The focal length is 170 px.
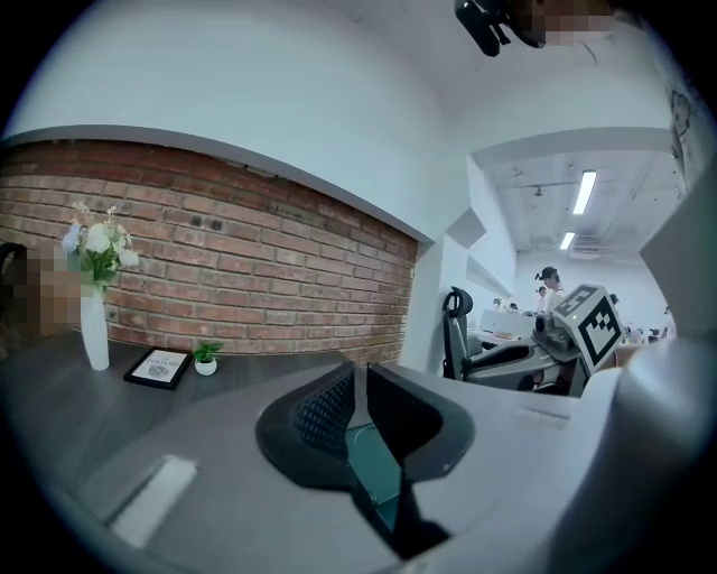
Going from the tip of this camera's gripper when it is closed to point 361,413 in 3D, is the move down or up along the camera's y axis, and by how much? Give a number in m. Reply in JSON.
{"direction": "down", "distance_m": 0.270}

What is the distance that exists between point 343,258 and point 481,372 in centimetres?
66.2

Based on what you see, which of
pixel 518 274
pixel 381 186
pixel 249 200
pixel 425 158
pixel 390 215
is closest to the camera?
pixel 249 200

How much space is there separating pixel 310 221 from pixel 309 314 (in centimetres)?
37.6

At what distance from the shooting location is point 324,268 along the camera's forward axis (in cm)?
69.4

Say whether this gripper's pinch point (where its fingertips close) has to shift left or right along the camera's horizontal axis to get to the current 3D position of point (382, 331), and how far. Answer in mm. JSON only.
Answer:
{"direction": "right", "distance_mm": 116}

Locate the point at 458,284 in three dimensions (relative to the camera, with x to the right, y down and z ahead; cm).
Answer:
(67.8, 0.2, 107.8)

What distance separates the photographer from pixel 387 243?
904mm

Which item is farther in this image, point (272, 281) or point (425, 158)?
point (425, 158)

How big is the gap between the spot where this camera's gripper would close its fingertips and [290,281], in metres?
0.576

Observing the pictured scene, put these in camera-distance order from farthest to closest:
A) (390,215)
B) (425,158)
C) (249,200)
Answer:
(425,158)
(390,215)
(249,200)

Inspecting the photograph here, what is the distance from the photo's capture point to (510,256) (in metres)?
2.840

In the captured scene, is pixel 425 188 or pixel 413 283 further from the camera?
pixel 413 283

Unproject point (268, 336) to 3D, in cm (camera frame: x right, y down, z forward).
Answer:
(-34.6, 19.9, 57.3)

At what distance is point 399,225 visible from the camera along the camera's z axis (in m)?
0.828

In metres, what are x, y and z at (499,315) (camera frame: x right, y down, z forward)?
(1.582, 0.364, 1.609)

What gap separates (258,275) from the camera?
0.540 m

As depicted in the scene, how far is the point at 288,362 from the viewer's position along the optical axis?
0.552 metres

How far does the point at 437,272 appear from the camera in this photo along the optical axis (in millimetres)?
945

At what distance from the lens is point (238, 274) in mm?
498

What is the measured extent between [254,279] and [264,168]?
383 mm

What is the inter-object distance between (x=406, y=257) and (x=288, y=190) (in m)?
0.734

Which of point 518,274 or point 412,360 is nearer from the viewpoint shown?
point 412,360

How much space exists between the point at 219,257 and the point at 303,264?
0.300 metres

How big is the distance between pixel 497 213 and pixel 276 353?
325.8 centimetres

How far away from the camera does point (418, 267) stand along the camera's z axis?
3.460 feet

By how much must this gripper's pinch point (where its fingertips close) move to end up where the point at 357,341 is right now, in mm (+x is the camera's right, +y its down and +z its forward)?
(-22, 239, 723)
